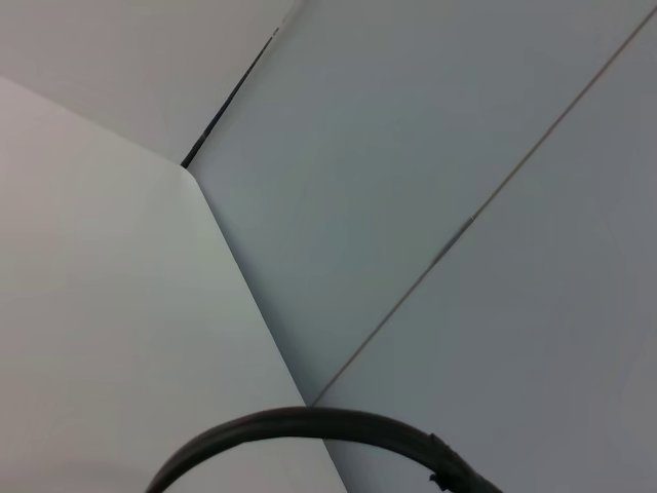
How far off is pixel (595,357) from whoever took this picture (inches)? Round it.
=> 15 inches
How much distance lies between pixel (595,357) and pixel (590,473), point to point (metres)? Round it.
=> 0.07 metres
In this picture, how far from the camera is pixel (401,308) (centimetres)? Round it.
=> 49 centimetres
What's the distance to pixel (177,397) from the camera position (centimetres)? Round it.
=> 41 centimetres
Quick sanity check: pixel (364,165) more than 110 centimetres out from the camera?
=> No
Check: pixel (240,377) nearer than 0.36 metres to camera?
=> No
